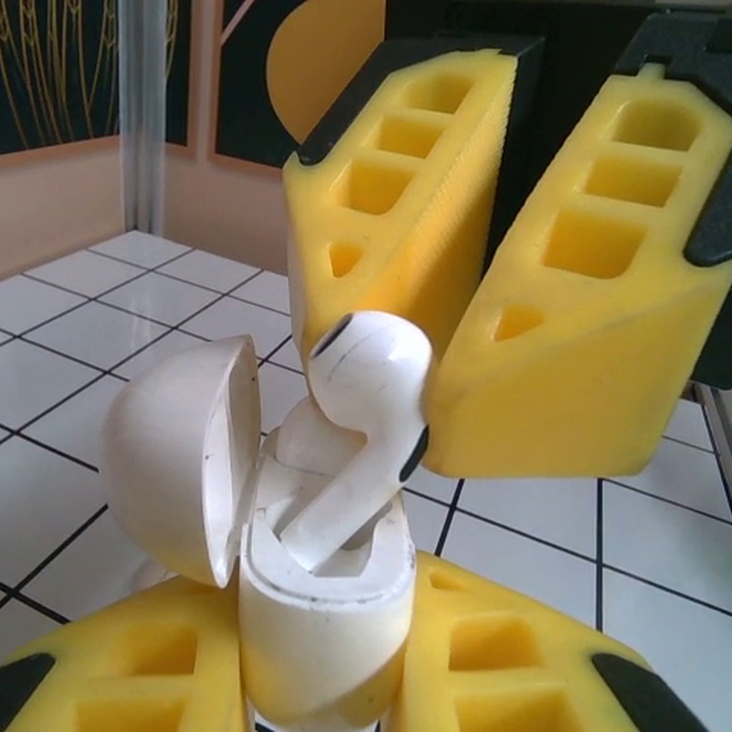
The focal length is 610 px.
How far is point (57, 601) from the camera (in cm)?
32.0
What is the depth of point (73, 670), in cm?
6.1
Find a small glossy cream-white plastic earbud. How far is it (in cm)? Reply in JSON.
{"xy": [368, 404], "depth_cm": 6.9}
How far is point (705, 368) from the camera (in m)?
0.124
